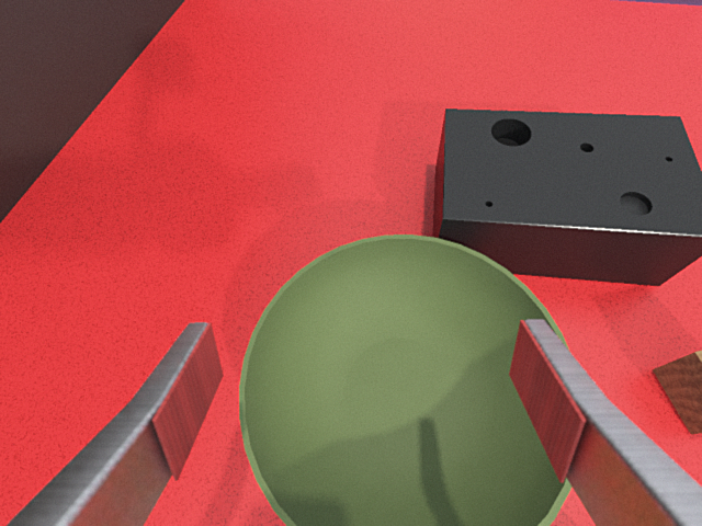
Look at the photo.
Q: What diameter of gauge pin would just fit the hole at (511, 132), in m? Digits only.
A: 0.026
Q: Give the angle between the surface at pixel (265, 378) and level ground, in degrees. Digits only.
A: 62
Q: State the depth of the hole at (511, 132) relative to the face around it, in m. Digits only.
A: 0.017
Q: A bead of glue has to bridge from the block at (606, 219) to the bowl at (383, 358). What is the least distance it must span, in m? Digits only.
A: 0.007
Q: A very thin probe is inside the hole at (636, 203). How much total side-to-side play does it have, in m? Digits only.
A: 0.017
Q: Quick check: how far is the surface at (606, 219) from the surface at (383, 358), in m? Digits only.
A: 0.152
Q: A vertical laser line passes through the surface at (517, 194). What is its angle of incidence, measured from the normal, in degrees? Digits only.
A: 0
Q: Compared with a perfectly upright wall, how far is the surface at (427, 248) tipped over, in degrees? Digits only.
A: 14
